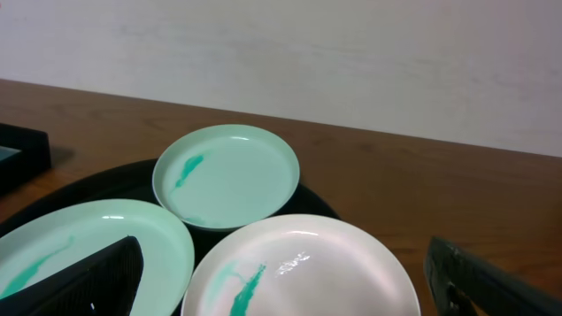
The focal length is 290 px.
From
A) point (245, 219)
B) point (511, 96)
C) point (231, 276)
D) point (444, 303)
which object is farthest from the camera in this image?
point (511, 96)

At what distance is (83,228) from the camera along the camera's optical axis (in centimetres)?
29.5

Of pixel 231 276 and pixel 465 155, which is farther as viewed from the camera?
pixel 465 155

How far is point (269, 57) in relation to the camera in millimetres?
558

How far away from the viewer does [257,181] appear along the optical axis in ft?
1.235

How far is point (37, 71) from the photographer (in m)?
0.643

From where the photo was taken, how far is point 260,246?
289 millimetres

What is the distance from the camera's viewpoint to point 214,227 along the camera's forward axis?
322mm

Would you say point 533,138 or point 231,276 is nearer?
point 231,276

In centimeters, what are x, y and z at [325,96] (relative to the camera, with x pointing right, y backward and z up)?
(9.0, -58.2, 12.5)

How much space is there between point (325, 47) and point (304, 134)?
166 mm

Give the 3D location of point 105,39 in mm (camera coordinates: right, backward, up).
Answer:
(-362, -584, 245)

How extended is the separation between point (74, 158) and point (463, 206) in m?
0.569

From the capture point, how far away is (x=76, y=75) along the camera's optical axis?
0.633 metres

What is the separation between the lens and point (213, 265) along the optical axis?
0.262 metres

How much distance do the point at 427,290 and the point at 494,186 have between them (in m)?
0.280

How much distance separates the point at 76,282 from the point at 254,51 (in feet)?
1.780

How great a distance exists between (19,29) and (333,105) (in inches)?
26.84

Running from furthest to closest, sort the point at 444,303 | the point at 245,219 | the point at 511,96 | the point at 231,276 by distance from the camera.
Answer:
the point at 511,96, the point at 245,219, the point at 231,276, the point at 444,303

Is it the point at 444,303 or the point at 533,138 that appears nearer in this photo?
the point at 444,303

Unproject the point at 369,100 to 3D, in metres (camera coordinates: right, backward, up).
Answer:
(0.177, -0.575, 0.115)

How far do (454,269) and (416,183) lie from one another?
399 millimetres

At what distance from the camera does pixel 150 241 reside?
0.969ft
